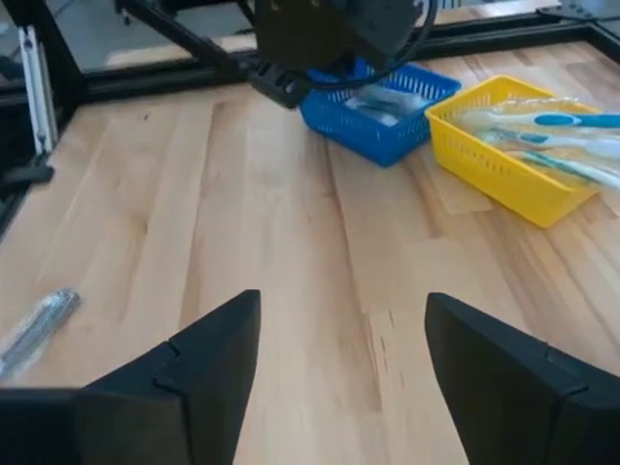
Query: Please report the left/right offset of the yellow bin at (537, 194) from the gripper. In mm, please. Just the number. Use signs: + is right.
Result: +167
Query: Project the fingertip-to-yellow bin at (537, 194) vector onto the approach axis: how long is it, in mm? Just the number.
Result: 224
